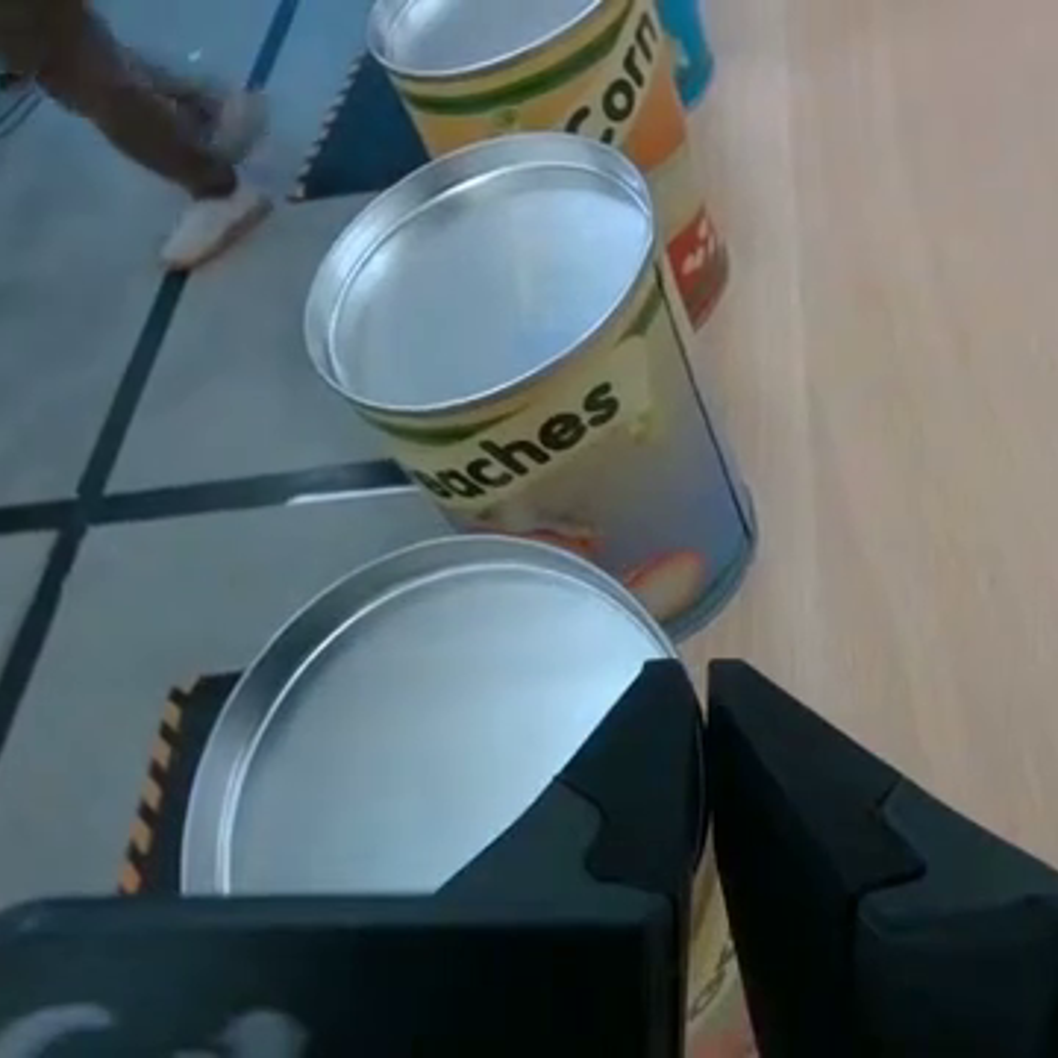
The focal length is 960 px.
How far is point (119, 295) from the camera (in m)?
2.13
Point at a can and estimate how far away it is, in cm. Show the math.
Position in the image: (492, 327)
Opposite edges: (390, 450), (686, 355)
Size in the image = sqrt((686 - 390)^2 + (450 - 355)^2) = 311 px
Physical size ≈ 5.2 cm
Depth = focal length * physical size / size in the image = 960 * 5.2 / 311 = 16.1 cm
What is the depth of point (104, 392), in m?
1.97
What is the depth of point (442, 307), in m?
0.17
